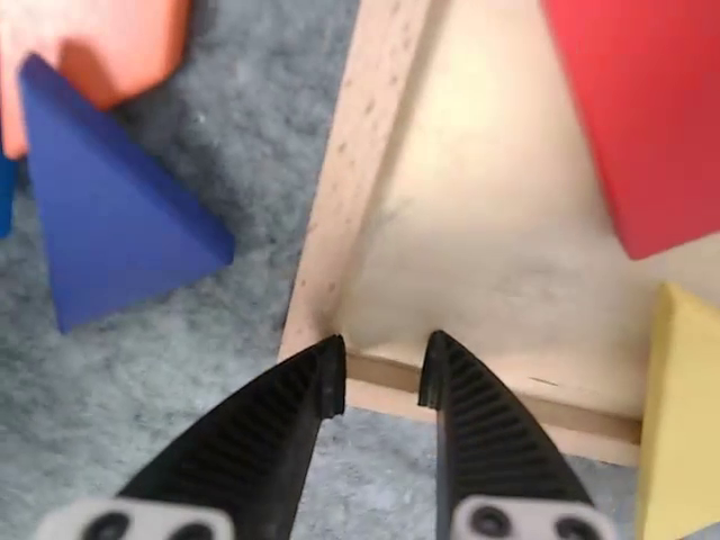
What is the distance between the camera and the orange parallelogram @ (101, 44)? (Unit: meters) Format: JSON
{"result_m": 0.091}

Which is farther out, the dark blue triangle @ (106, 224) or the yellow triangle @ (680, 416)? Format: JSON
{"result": "yellow triangle"}

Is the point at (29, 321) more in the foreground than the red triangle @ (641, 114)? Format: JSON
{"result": false}

